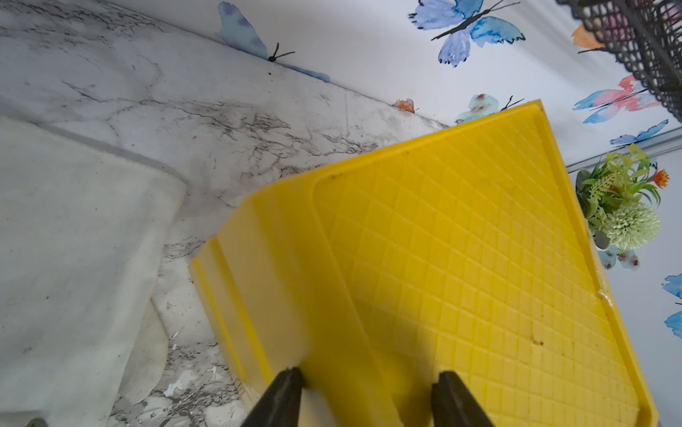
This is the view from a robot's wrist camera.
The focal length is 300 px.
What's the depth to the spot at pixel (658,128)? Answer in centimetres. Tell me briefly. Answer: Looks like 53.4 cm.
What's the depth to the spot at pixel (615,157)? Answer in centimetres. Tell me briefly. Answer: Looks like 40.2 cm.
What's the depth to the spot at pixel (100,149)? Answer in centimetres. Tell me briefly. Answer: Looks like 24.9 cm.
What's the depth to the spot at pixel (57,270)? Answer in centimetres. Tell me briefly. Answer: Looks like 22.1 cm.
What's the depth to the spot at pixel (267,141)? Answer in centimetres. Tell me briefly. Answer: Looks like 32.3 cm.
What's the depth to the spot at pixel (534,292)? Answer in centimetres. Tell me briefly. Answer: Looks like 12.6 cm.
